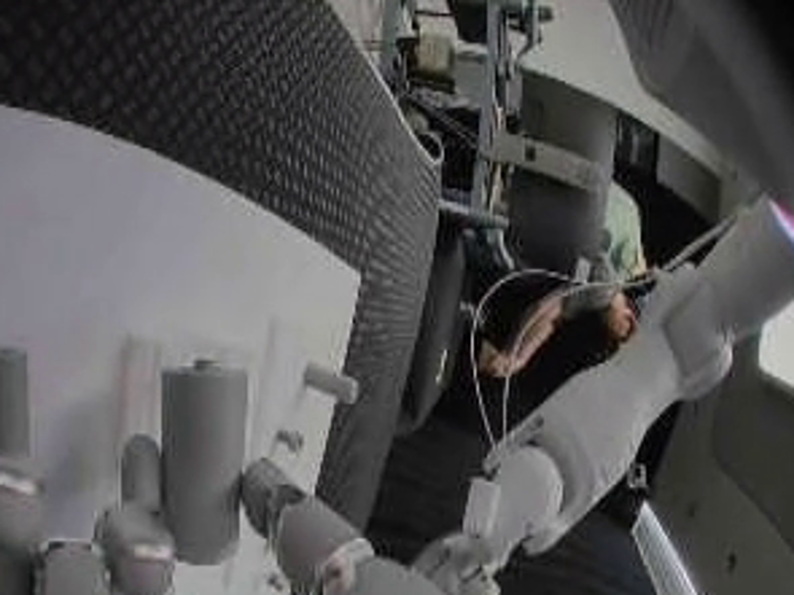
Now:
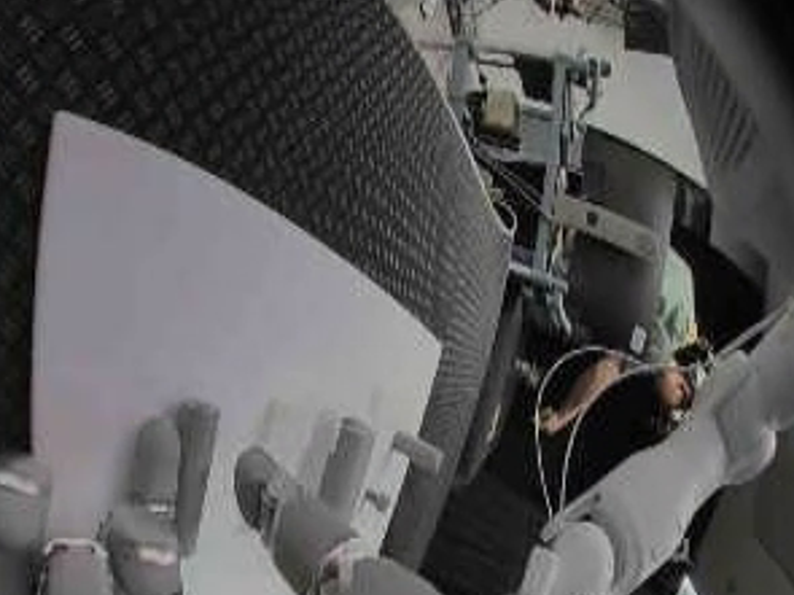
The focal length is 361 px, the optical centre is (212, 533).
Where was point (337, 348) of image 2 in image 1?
[216, 276]
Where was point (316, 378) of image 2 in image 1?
[191, 310]
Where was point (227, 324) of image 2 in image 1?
[62, 260]
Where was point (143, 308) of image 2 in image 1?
out of view
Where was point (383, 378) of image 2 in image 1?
[286, 309]
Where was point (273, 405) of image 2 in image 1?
[136, 342]
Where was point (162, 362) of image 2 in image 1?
out of view
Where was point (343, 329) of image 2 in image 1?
[221, 255]
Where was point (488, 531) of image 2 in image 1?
[441, 475]
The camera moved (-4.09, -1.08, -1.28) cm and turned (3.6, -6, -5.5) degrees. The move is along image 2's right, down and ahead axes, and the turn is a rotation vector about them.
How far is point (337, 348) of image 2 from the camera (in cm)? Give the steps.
In image 1: (216, 276)
Lens distortion: too large to triangulate
Estimated depth ≈ 18.7 cm
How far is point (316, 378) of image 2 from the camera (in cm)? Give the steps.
In image 1: (191, 310)
Lens distortion: too large to triangulate
Estimated depth ≈ 18.5 cm
